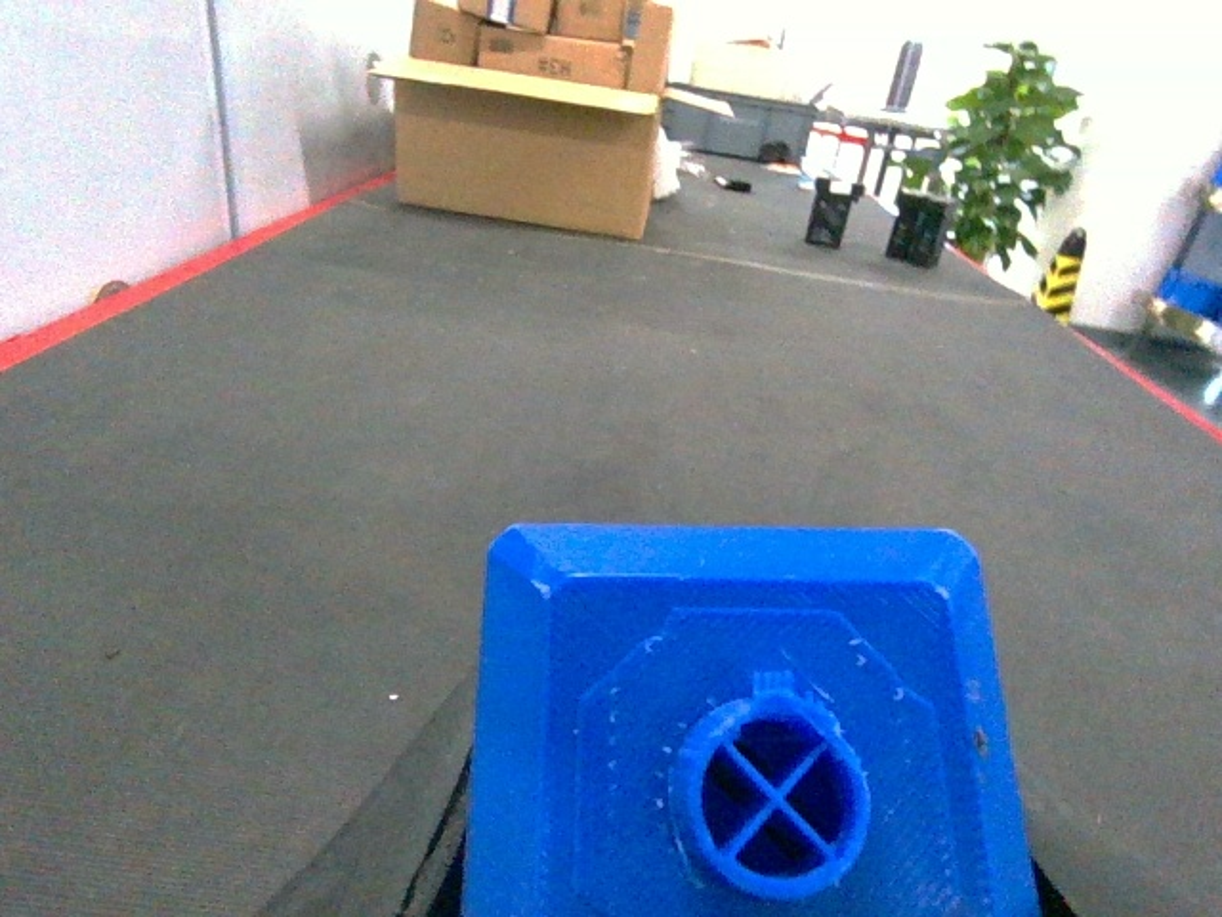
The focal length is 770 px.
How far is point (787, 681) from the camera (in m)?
0.065
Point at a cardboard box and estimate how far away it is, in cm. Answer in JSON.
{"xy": [516, 52], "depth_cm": 128.6}
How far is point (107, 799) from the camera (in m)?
0.331
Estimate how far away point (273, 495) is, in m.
0.549
